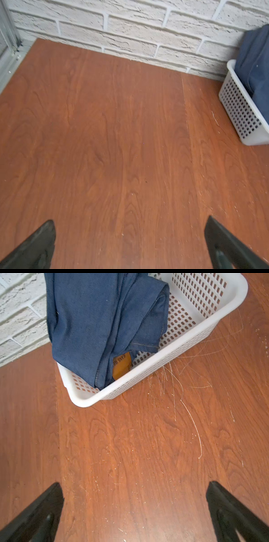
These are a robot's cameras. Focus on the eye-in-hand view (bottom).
How far away from the fingertips is the basket at column 196, row 331 (cm)? Roughly is fine. Just the number. 24
How far away from the fingertips is the trousers at column 100, row 319 (cm)? Roughly is fine. Just the number. 31
